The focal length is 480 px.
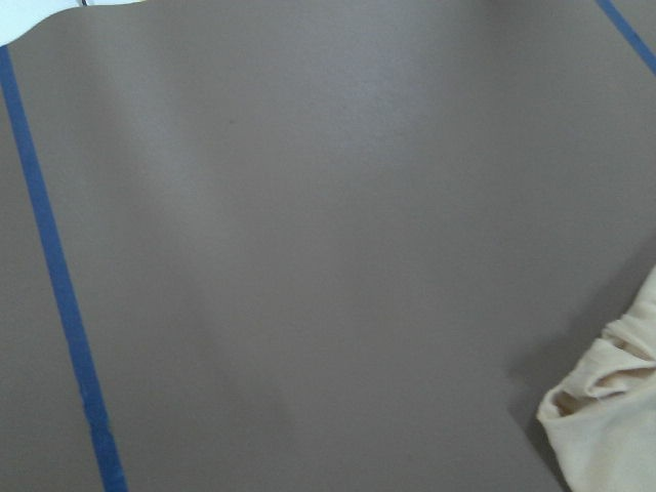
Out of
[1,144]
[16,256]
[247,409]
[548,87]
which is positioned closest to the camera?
[247,409]

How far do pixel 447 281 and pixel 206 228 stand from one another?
0.140m

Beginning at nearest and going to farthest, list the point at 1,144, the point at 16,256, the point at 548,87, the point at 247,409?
the point at 247,409 < the point at 16,256 < the point at 1,144 < the point at 548,87

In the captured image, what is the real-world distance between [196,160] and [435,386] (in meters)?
0.189

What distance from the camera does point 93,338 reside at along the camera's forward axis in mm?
251

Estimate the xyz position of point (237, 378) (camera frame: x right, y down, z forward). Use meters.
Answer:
(-0.047, 0.067, 0.246)

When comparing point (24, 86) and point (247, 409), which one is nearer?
point (247, 409)

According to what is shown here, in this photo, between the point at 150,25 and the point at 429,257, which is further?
the point at 150,25

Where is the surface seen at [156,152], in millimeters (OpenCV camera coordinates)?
(-105, -59, 290)

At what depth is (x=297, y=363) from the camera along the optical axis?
250 mm

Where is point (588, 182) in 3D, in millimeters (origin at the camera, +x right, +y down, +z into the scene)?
(159, -40, 290)

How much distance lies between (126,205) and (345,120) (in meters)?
0.142

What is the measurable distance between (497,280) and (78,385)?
0.230 metres

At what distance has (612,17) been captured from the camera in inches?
13.21

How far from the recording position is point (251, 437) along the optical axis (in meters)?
0.237

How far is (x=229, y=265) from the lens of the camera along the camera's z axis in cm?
26.7

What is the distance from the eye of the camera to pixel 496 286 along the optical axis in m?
0.266

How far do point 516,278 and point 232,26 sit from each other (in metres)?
0.246

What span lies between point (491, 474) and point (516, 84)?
0.778 ft

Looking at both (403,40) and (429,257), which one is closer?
(429,257)

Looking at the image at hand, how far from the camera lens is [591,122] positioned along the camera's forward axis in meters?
0.305

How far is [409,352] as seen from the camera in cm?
25.3

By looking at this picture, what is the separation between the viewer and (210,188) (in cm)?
28.3
